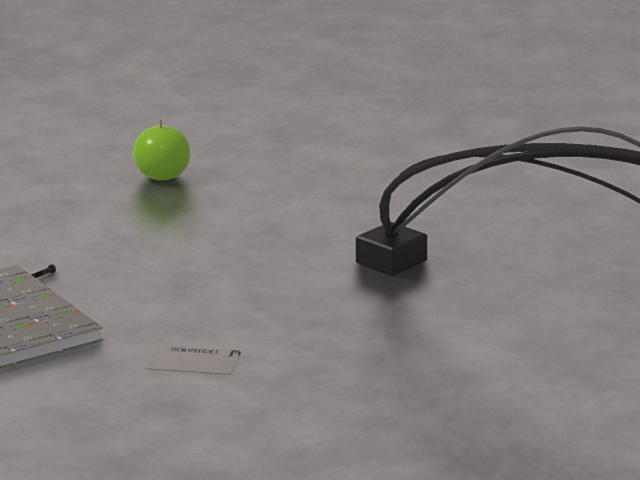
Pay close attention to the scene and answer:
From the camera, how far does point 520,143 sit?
101.26 inches

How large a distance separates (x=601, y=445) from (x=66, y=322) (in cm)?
57.3

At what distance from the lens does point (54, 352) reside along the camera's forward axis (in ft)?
8.788

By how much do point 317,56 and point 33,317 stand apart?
88.3 cm

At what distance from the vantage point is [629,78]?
11.178 ft

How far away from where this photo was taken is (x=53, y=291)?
278.3cm

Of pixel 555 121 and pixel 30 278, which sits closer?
pixel 30 278

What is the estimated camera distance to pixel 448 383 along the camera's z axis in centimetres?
260.8

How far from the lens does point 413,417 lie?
100.05 inches

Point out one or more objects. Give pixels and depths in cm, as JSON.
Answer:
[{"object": "card", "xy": [193, 359], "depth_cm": 266.1}]

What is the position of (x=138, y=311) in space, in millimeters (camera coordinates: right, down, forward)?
(-187, 74, 2769)

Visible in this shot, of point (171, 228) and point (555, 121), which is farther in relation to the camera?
point (555, 121)

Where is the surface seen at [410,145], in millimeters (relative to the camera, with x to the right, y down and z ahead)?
(108, -112, 3198)

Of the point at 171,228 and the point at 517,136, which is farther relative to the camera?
the point at 517,136

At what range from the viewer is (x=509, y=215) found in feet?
9.829

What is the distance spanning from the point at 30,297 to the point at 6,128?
538 mm

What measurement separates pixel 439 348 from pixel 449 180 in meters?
0.183

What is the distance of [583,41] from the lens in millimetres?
3542
